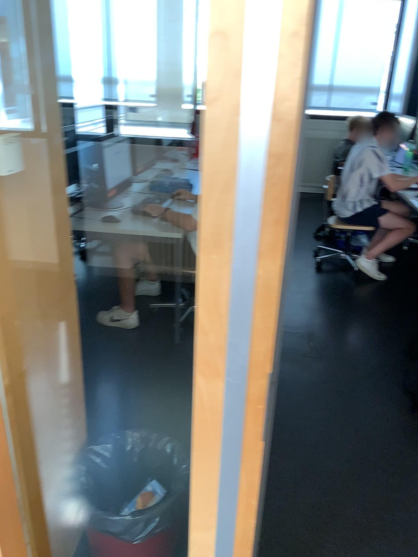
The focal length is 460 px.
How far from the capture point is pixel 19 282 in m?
1.11

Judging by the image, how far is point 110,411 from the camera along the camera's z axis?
2.19 meters

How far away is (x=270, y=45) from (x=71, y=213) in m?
2.52

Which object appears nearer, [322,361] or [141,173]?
[322,361]

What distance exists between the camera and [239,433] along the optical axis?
0.81 metres

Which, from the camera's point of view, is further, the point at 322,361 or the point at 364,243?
the point at 364,243

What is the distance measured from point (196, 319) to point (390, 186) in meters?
3.77

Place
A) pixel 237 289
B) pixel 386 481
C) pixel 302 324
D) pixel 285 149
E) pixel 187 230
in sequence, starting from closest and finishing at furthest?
pixel 285 149 → pixel 237 289 → pixel 386 481 → pixel 187 230 → pixel 302 324

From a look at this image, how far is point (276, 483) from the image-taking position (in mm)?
1913

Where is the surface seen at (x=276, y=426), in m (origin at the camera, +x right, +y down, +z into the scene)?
(0.32, 0.71, 2.22)

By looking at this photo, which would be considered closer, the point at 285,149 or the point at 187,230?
the point at 285,149

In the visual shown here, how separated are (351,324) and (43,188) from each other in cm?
255

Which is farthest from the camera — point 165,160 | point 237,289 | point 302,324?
point 165,160

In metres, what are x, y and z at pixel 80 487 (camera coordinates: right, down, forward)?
(-0.41, 0.67, 1.50)

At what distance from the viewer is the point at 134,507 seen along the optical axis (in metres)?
1.58

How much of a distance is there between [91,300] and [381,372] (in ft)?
5.80

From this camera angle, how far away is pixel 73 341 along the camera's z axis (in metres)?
1.44

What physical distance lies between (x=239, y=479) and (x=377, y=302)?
296 cm

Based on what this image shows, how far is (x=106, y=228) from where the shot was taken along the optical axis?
2.75 metres

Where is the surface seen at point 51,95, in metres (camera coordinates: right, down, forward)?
(-0.38, -0.44, 1.10)

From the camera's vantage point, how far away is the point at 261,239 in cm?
67

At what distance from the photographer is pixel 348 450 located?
6.92ft

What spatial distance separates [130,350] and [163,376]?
0.34 meters
